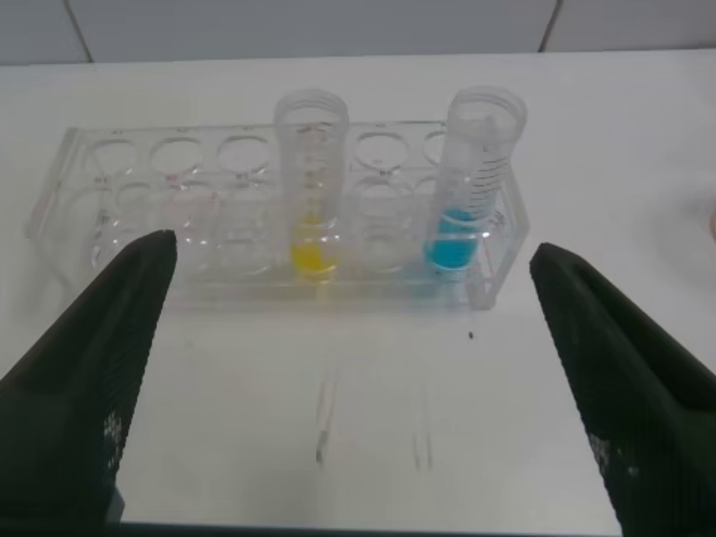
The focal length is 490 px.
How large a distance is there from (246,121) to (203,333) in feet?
0.613

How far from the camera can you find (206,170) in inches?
9.98

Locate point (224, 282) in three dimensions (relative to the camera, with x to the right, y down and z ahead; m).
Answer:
(-0.082, 0.009, 0.289)

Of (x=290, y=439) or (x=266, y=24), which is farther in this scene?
(x=266, y=24)

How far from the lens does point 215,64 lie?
417 millimetres

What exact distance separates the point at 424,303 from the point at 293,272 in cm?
8.0

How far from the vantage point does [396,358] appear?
27.0 cm

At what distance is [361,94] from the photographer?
401mm

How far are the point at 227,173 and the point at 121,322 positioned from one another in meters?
0.183

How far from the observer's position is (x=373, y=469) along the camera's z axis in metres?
0.236

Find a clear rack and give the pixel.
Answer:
[137, 209]

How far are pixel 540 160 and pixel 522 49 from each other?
5.32 inches

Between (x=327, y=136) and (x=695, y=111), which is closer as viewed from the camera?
(x=327, y=136)

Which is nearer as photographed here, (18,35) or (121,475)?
(121,475)

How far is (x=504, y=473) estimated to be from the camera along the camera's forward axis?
9.46 inches

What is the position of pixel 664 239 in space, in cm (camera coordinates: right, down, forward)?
(19.7, -1.9, 33.1)

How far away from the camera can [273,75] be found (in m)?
0.411

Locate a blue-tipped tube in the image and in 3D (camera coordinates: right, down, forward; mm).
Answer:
[478,176], at (51, -39, 214)

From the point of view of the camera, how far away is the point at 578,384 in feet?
0.334
